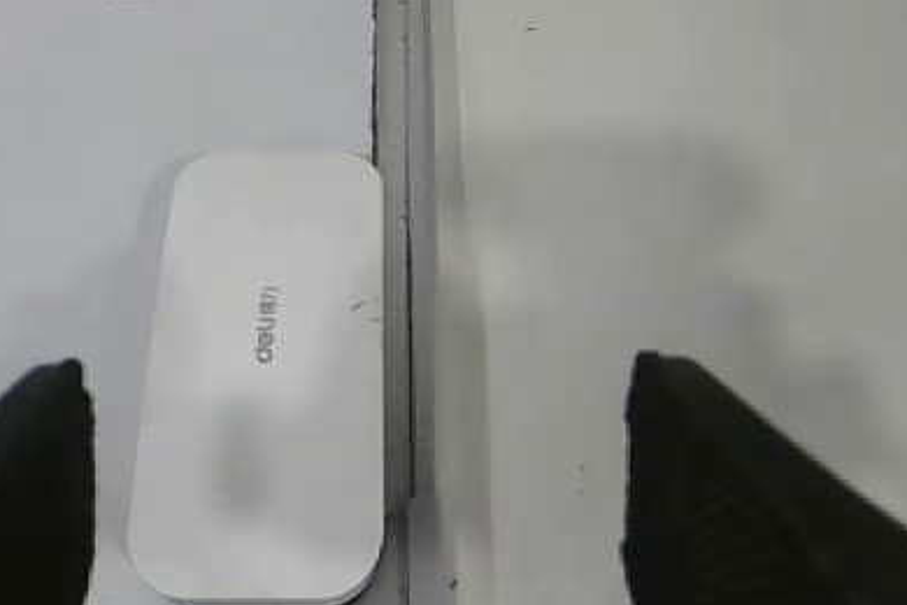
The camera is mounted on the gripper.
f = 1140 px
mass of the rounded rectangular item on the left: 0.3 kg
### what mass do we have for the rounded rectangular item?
0.3 kg

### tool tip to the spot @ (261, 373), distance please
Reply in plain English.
The separation between the fingertips and the spot @ (261, 373) measures 172 mm.

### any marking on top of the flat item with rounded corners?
It has a small grey "deli" logo with Chinese characters, running sideways.

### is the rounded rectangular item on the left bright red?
no, it's white

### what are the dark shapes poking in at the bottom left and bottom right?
the gripper's fingers

